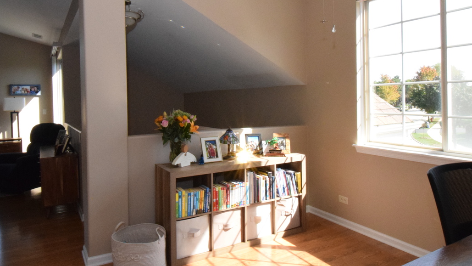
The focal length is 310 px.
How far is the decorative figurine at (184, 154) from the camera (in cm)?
272.1
